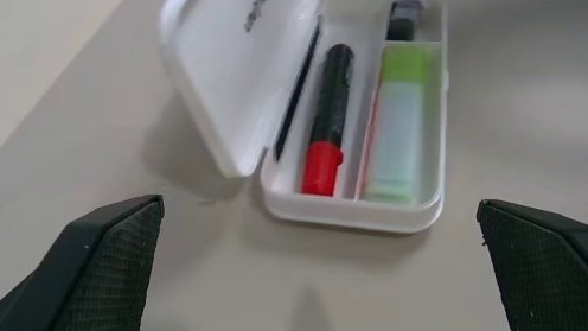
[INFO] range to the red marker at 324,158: 225mm
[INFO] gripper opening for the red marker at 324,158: 15mm
